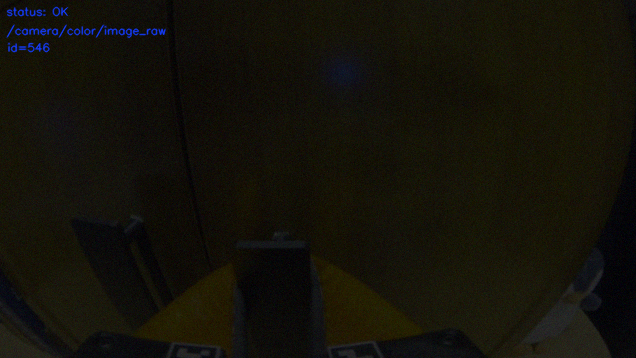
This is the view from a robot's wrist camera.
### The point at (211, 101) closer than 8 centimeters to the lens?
no

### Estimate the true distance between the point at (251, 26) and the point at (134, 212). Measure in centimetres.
13

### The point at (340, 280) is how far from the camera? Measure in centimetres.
13

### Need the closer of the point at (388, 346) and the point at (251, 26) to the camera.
point at (388, 346)

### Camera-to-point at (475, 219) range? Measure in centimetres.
17

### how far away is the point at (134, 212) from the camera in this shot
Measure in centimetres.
15

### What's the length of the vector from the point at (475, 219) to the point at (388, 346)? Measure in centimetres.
12

